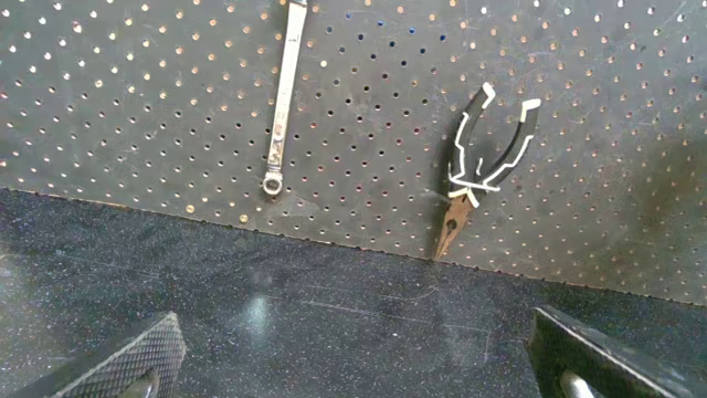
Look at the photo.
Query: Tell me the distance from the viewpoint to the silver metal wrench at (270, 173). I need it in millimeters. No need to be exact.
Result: 329
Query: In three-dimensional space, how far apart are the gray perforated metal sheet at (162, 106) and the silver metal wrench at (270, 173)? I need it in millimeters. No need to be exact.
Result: 106
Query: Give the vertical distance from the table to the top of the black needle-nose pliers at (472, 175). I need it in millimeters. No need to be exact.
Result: 174
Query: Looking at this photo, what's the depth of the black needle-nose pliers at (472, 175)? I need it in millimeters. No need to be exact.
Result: 334
